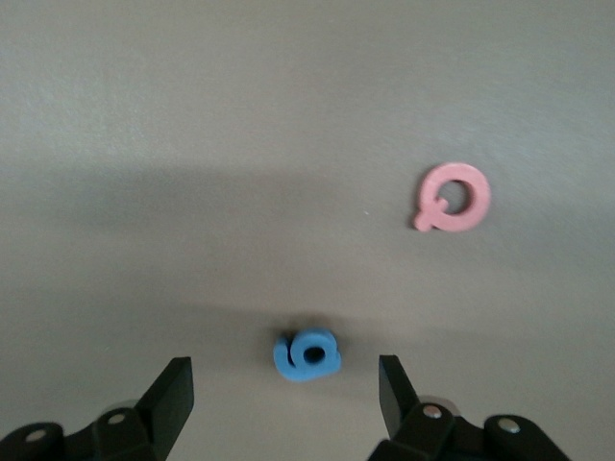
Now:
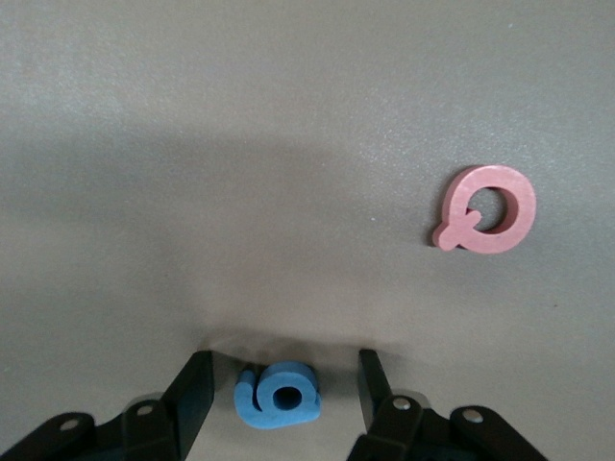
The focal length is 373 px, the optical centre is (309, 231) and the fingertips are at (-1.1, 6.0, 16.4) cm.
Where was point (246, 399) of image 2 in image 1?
[283, 357]
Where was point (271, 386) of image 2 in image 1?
[301, 347]
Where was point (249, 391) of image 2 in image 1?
[284, 351]
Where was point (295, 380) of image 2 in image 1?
[319, 341]
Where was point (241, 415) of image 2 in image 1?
[280, 370]
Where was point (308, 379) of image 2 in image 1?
[329, 340]
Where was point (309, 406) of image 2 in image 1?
[332, 361]
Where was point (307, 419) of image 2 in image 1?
[330, 371]
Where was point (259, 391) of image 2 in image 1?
[292, 351]
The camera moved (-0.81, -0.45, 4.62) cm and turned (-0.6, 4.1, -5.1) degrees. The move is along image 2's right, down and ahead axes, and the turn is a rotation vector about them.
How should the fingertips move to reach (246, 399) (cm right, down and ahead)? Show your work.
Match in image 1: (283, 357)
Lens distortion: small
Without the rotation = (283, 357) rotated by (0.6, -4.1, 5.1) degrees = (245, 350)
Parallax in y = 350 - 399 = -49 px
Pixels from centre = 350 - 231 = 119 px
Depth = (focal length * move down - pixels from centre * move ahead) / parallax = (373 * (-0.45) - 119 * 4.62) / (-49) = (-167.85 - 549.78) / (-49) = -717.63 / (-49) = 14.6 cm
Right of the camera = (x - centre x) * depth / focal length = (246 - 309) * 14.6 / 373 = -2.5 cm
Down from the camera = (y - centre y) * depth / focal length = (399 - 231) * 14.6 / 373 = 6.6 cm
Offset = (right, down, depth) - fingertips = (-2.5, 6.6, 14.6) - (-1.1, 6.0, 16.4) = (-1.4, 0.6, -1.8) cm
Between the fingers? yes
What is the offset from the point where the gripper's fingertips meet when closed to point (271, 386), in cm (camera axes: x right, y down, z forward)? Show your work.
Match in image 1: (301, 347)
Lens distortion: small
Without the rotation = (301, 347) rotated by (0.6, -4.1, 5.1) degrees = (264, 341)
Parallax in y = 341 - 386 = -45 px
Pixels from centre = 341 - 231 = 110 px
Depth = (focal length * move down - pixels from centre * move ahead) / parallax = (373 * (-0.45) - 110 * 4.62) / (-45) = (-167.85 - 508.2) / (-45) = -676.05 / (-45) = 15.0 cm
Right of the camera = (x - centre x) * depth / focal length = (271 - 309) * 15.0 / 373 = -1.5 cm
Down from the camera = (y - centre y) * depth / focal length = (386 - 231) * 15.0 / 373 = 6.2 cm
Offset = (right, down, depth) - fingertips = (-1.5, 6.2, 15.0) - (-1.1, 6.0, 16.4) = (-0.4, 0.2, -1.4) cm
Between the fingers? yes
